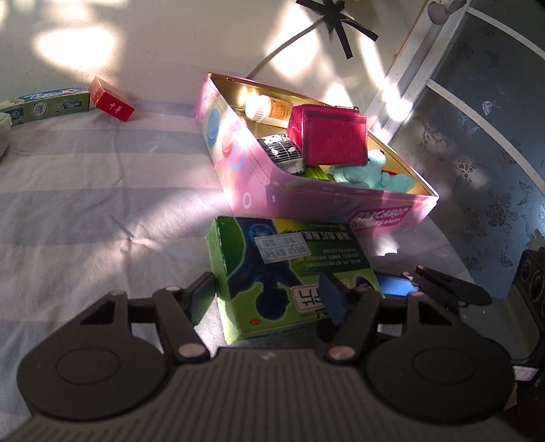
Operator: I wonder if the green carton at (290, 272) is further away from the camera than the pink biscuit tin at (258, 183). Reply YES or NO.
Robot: NO
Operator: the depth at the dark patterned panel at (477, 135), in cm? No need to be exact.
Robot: The depth is 42 centimeters.
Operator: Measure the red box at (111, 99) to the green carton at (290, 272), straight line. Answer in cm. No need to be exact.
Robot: Straight line: 30 centimeters.
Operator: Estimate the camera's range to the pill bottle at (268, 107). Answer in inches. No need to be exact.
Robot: It's 16 inches away.
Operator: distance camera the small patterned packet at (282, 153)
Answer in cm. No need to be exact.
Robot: 26 centimeters.
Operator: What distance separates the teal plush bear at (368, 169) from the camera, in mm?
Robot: 319 millimeters.
